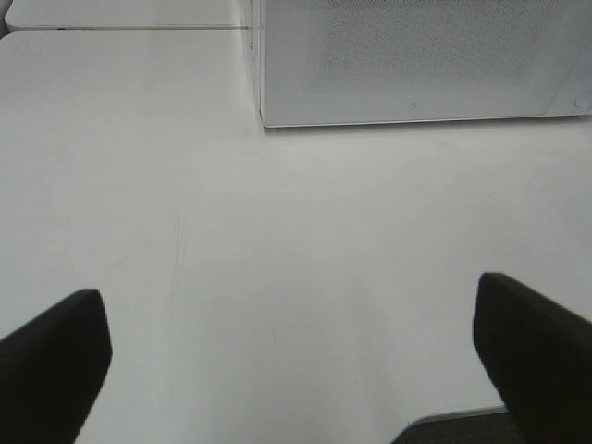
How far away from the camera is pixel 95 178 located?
18.54 inches

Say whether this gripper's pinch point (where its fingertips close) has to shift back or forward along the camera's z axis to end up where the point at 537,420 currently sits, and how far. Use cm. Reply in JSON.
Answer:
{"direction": "back", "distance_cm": 2.4}

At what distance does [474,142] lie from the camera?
0.539m

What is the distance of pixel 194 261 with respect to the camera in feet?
1.347

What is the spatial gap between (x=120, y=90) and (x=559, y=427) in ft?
1.903

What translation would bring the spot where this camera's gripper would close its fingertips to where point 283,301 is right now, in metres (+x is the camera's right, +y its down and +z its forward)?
(-0.009, 0.053, 0.268)

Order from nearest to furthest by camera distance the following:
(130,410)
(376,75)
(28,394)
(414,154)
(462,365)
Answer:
(28,394), (130,410), (462,365), (376,75), (414,154)

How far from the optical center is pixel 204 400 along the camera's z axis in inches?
13.09

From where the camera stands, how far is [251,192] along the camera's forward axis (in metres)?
0.469

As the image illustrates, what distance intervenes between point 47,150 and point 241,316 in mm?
291

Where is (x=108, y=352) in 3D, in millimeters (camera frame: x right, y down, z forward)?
(-49, 40, 121)

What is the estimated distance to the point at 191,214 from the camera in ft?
1.465

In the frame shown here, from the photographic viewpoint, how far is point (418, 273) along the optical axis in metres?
0.416

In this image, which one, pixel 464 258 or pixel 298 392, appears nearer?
pixel 298 392

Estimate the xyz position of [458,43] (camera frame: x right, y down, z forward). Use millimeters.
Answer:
(165, -160, 462)

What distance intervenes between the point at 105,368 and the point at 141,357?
0.252m

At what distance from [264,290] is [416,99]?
0.911 feet

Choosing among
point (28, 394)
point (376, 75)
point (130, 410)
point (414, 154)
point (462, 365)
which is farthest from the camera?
point (414, 154)

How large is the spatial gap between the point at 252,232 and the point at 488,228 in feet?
0.763

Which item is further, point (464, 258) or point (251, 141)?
point (251, 141)

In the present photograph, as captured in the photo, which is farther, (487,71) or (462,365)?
(487,71)

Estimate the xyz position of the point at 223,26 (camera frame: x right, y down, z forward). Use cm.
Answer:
(-10.6, -26.3, 68.8)

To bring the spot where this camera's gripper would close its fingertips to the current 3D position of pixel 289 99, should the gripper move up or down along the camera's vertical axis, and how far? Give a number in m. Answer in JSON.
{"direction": "up", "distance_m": 0.141}

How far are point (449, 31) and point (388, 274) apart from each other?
0.244 metres

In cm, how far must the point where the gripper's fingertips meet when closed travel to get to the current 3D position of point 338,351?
25.9

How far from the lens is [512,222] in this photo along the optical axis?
1.512 feet

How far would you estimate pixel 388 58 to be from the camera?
1.531ft
